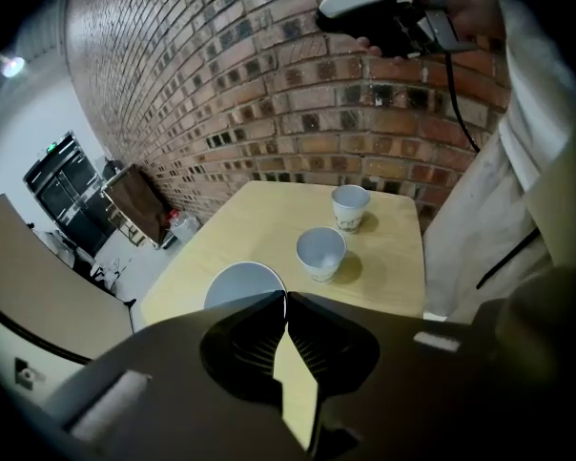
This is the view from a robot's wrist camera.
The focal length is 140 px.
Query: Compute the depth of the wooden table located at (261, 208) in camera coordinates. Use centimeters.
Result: 44.3 cm
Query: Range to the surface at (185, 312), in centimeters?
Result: 25.8 cm
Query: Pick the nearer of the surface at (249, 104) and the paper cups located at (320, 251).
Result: the paper cups located at (320, 251)
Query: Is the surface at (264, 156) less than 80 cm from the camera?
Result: yes
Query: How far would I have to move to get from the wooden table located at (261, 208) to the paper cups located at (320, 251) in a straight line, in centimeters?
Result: 25.6 cm
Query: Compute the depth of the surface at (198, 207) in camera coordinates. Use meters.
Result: 1.112 m
